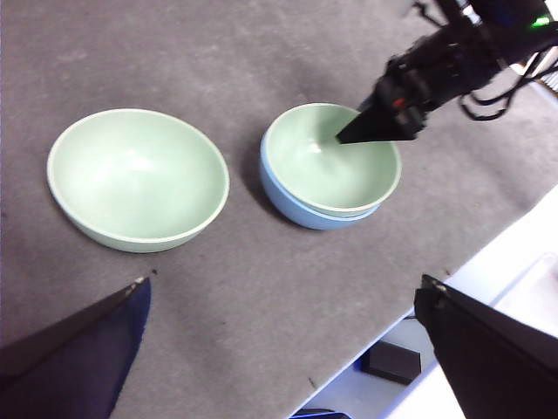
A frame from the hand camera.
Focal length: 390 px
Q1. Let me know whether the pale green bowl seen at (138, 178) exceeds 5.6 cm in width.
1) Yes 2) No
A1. 1

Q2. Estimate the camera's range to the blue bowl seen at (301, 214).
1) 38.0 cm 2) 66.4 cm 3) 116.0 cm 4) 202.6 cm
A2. 1

